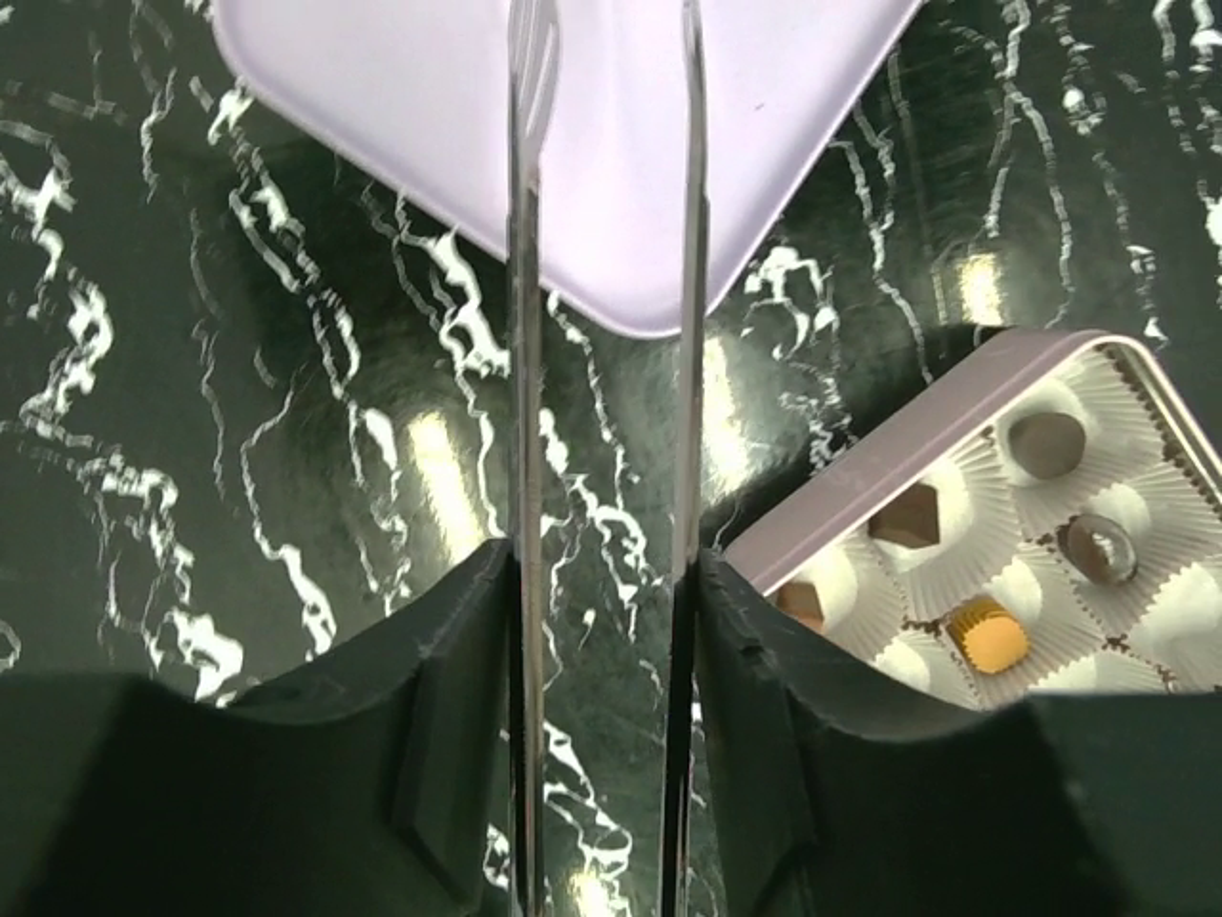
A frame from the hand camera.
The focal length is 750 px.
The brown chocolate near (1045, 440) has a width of 3.2 cm.
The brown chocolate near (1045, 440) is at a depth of 31.0 cm.
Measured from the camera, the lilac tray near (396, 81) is 28.5 cm away.
